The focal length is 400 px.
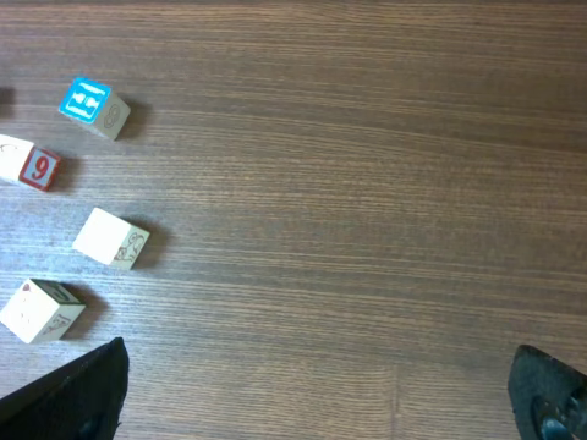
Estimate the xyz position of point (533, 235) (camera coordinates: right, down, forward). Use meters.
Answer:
(0.172, 0.011, 0.272)

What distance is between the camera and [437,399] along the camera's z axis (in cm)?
25.3

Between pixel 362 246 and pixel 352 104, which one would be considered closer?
pixel 362 246

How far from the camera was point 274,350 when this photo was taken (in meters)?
0.271

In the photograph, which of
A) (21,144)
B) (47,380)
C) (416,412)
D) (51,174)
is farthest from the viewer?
(51,174)

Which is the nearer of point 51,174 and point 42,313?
point 42,313

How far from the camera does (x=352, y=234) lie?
285 millimetres

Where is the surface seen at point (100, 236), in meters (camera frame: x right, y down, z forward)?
(-0.127, 0.011, 0.270)

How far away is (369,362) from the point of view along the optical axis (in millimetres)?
263

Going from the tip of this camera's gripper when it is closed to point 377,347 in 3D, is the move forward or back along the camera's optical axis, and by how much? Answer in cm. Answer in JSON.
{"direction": "forward", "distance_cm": 17.0}

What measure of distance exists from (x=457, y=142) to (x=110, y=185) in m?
0.267

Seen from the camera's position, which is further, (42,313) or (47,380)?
(42,313)

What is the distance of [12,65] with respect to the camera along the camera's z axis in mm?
348

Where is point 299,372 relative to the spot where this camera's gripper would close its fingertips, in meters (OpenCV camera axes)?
(-0.002, 0.067, 0.171)

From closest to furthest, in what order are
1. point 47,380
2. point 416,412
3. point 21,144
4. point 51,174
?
point 47,380 < point 416,412 < point 21,144 < point 51,174

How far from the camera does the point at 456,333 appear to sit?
0.261 metres

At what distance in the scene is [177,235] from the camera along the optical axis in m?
0.297

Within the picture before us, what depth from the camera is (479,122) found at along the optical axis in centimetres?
29.6

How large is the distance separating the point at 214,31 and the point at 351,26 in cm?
11.6

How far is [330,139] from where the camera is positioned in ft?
0.998

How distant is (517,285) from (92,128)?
327mm

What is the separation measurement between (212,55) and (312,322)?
0.230 m

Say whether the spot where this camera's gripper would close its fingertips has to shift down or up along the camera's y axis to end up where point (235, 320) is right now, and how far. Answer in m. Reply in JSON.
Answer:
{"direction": "down", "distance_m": 0.035}

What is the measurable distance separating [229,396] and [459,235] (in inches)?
7.62

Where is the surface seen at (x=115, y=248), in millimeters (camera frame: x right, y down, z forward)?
(-116, 19, 267)

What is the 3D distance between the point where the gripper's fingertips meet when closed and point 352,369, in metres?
0.184

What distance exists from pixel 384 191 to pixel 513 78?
14.1 cm
